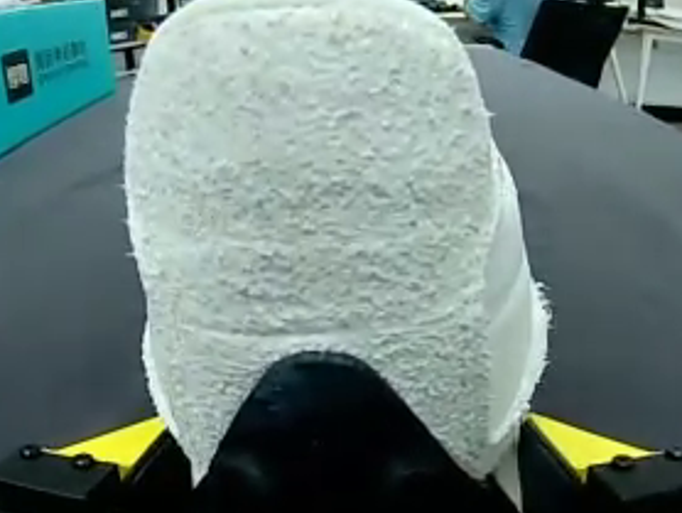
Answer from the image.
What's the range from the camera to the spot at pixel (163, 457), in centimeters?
8.9 cm
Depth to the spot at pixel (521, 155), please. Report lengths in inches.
13.7 in
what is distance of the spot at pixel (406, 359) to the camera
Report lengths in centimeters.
8.0 cm
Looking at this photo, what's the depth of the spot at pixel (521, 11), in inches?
81.5 in
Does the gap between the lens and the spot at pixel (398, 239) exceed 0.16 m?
no
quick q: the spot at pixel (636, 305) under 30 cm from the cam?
yes
